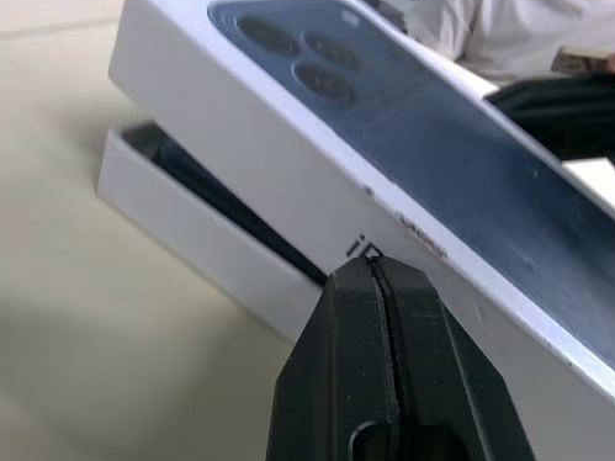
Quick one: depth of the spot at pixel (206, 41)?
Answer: 103 mm
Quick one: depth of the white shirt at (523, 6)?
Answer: 857 mm
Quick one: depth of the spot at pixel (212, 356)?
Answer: 114 mm
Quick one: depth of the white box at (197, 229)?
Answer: 128 mm
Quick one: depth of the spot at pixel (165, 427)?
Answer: 97 mm
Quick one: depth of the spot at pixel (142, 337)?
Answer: 111 mm
